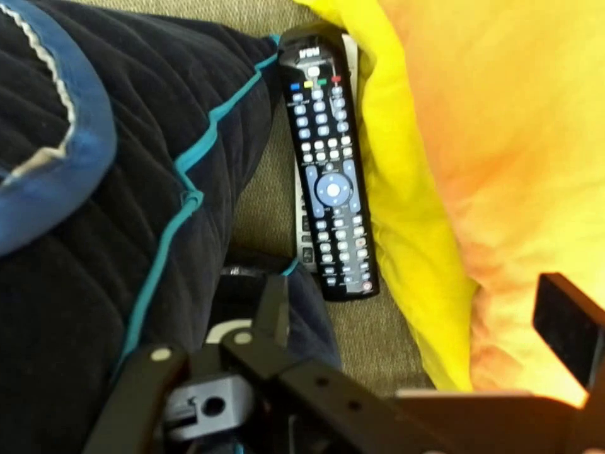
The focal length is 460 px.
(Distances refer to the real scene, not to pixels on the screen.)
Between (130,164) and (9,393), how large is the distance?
84mm

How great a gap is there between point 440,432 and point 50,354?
0.268 ft

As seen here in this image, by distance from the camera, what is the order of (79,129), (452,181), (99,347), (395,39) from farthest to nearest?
(395,39) → (452,181) → (79,129) → (99,347)

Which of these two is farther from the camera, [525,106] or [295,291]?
[295,291]

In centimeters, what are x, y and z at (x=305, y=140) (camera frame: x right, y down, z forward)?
(0.2, -6.5, 34.9)

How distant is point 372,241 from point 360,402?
28.5 centimetres

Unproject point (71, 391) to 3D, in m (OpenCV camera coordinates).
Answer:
(-0.049, 0.035, 0.102)

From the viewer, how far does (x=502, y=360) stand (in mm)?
219

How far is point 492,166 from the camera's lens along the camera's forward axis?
0.199 meters

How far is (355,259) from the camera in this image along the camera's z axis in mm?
371

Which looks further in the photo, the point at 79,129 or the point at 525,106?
the point at 525,106

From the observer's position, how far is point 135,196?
0.502 ft

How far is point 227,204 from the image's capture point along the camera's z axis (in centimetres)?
23.7

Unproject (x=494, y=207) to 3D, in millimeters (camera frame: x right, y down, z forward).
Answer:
(85, -9, 200)

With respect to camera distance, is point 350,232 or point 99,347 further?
point 350,232

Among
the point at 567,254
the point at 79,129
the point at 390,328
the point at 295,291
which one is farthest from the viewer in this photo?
the point at 390,328

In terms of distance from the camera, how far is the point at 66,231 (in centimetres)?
12.4

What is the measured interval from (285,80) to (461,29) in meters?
0.165

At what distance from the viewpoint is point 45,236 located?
0.119 meters

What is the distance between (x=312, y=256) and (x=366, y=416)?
300 millimetres

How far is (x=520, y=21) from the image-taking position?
0.176 m

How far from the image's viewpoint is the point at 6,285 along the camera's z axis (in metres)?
0.103

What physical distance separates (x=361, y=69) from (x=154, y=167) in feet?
0.684
